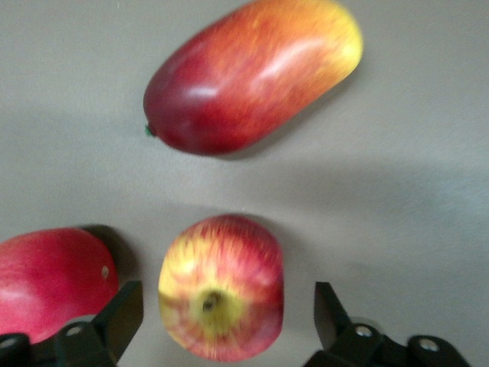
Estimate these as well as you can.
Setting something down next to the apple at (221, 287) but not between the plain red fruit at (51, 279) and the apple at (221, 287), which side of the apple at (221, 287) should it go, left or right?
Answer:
right
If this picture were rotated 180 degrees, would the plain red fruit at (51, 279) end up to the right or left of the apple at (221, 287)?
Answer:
right
